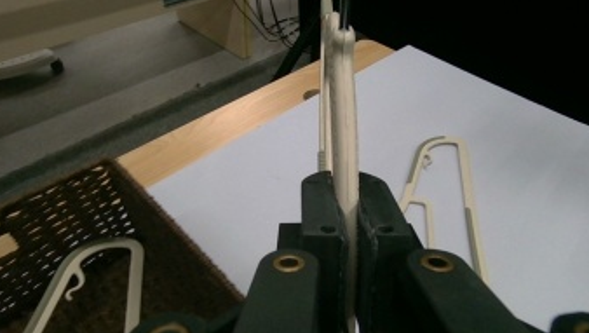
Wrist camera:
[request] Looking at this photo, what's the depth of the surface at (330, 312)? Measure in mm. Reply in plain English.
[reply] The camera is separated from the surface at (330, 312) by 80mm.
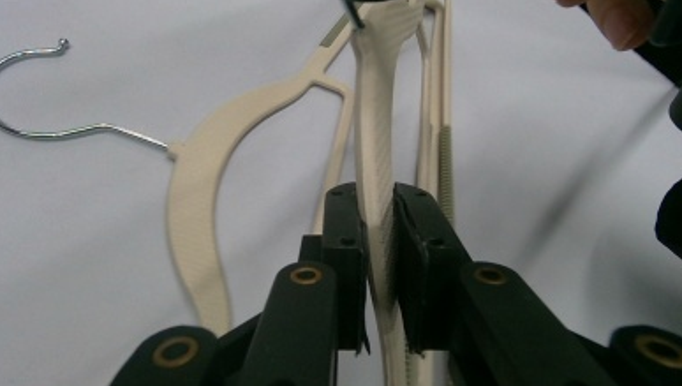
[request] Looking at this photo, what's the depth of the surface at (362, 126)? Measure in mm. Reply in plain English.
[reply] The camera is separated from the surface at (362, 126) by 90mm.
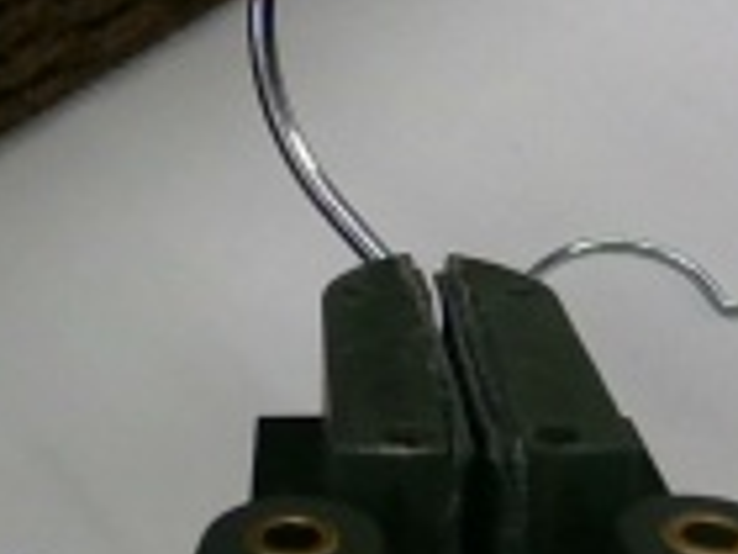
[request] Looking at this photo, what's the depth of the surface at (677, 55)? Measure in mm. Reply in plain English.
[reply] The camera is separated from the surface at (677, 55) by 299mm.
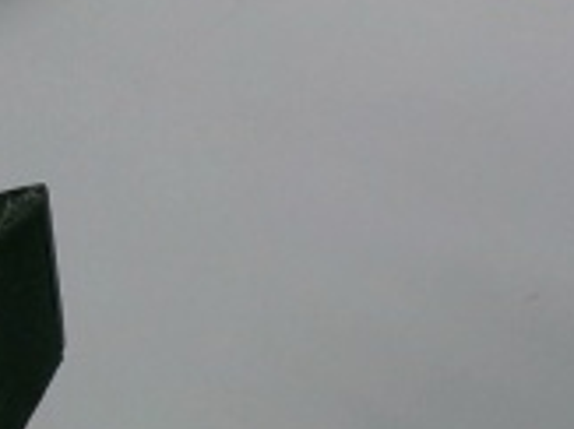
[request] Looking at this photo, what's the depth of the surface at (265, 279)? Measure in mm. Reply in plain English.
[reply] The camera is separated from the surface at (265, 279) by 281mm.
